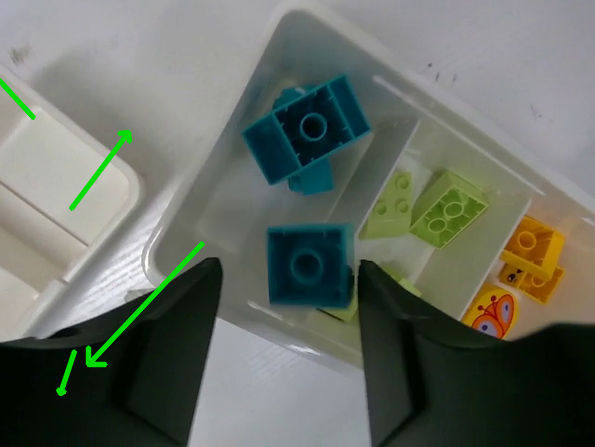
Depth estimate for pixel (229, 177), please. Pixel (229, 177) sits about 24.8 centimetres away.
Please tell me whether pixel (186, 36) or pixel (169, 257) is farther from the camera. The farther one is pixel (186, 36).
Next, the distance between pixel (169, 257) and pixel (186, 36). Around 14.9 centimetres.
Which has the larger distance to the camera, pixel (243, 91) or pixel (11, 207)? Pixel (11, 207) is the farther one.
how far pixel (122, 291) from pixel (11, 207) It comes to 8.5 centimetres.
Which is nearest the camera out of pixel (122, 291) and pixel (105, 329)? Pixel (105, 329) is in front.
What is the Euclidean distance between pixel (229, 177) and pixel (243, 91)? Roughly 10.1 centimetres.
